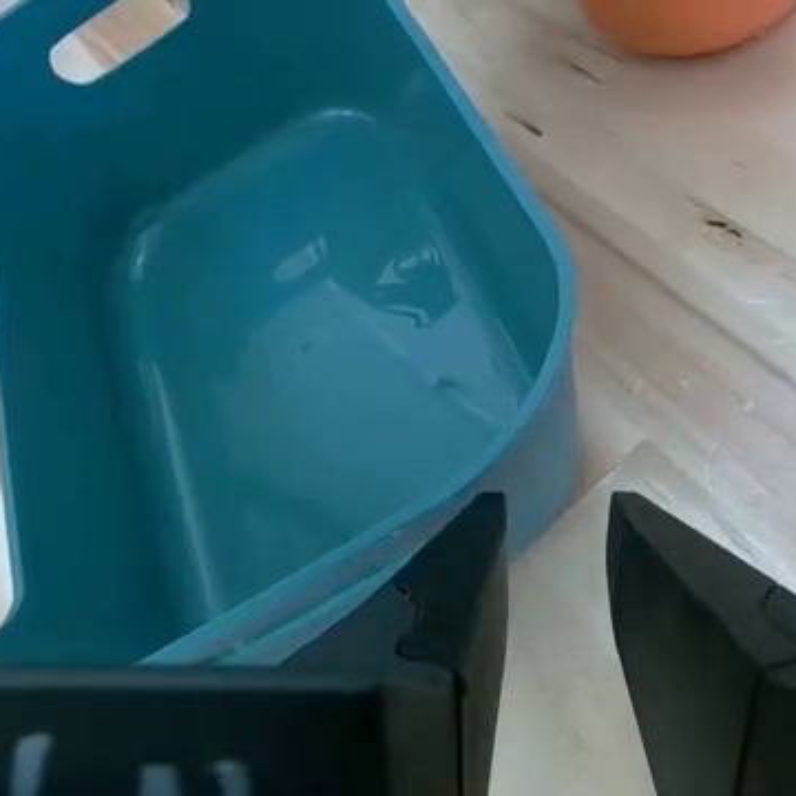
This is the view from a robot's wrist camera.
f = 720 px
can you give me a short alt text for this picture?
A black gripper reaches toward the edge of an empty-looking blue plastic bin on a pale wooden surface.
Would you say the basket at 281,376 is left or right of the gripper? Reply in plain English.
The basket at 281,376? left.
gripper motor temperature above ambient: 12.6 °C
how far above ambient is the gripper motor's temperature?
12.6 °C
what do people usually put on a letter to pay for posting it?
a postage stamp
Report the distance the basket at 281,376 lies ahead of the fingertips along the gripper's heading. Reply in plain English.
Looks like 120 mm.
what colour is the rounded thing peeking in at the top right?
It's orange.
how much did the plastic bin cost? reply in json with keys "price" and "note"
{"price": null, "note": "can't tell the price from a photo"}
